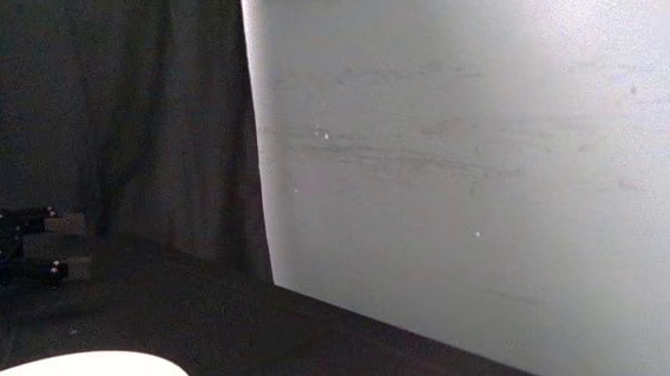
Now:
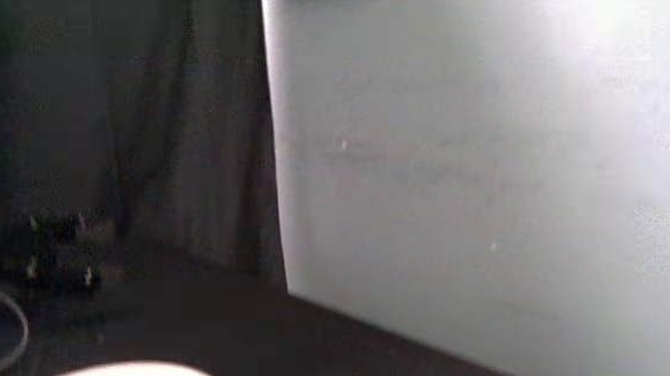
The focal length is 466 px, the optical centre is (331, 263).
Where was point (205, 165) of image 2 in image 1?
[187, 161]
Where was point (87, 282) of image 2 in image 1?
[54, 269]
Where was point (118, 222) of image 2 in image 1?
[99, 219]
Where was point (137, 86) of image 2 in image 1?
[115, 81]
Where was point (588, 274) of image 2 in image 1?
[571, 260]
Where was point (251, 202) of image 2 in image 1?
[235, 197]
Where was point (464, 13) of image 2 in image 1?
[442, 0]
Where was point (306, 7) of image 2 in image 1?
out of view
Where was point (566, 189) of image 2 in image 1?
[548, 175]
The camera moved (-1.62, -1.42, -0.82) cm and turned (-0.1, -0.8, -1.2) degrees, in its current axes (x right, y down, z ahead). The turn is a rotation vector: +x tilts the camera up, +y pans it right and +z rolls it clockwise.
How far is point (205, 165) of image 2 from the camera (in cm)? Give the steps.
In image 1: (187, 161)
Lens distortion: small
Without the rotation = (187, 161) rotated by (0.1, 0.8, 1.2) degrees = (196, 158)
Shift in x = 196 − 205 = -9 px, too small to triangulate
Depth ≈ 96.0 cm
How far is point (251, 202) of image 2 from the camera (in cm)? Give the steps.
In image 1: (235, 197)
Lens distortion: small
Without the rotation = (235, 197) rotated by (0.1, 0.8, 1.2) degrees = (243, 194)
Shift in x = 243 − 251 = -8 px, too small to triangulate
Depth ≈ 95.6 cm
